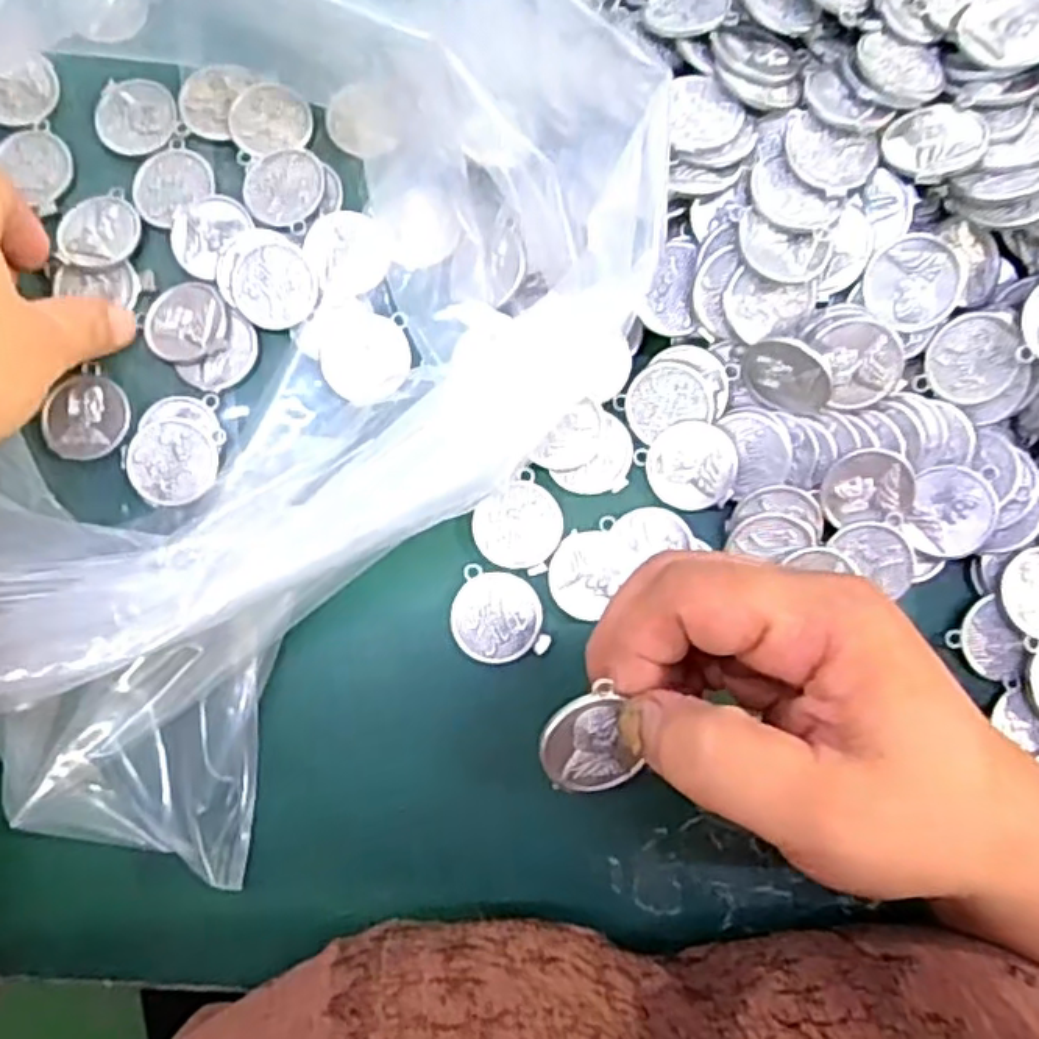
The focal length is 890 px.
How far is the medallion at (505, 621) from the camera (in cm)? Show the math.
Opposite edges: (497, 570), (497, 665)
Physical size ≈ 3.1 cm
Size in pixels = 665 - 570 = 95 px
Distance from the camera = focal length × physical size / size in pixels = 890 × 3.1 / 95 = 29.0 cm
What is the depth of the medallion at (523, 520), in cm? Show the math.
Opposite edges: (483, 557), (556, 499)
Physical size ≈ 3.1 cm
Size in pixels = √((556 - 483)² + (557 - 499)²) = 93 px
Distance from the camera = focal length × physical size / size in pixels = 890 × 3.1 / 93 = 29.7 cm
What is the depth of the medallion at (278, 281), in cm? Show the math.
Opposite edges: (271, 232), (271, 331)
Physical size ≈ 3.4 cm
Size in pixels = 331 - 232 = 99 px
Distance from the camera = focal length × physical size / size in pixels = 890 × 3.4 / 99 = 30.6 cm
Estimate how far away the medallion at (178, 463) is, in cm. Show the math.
Opposite edges: (125, 463), (219, 463)
Physical size ≈ 3.2 cm
Size in pixels = 219 - 125 = 94 px
Distance from the camera = focal length × physical size / size in pixels = 890 × 3.2 / 94 = 30.3 cm
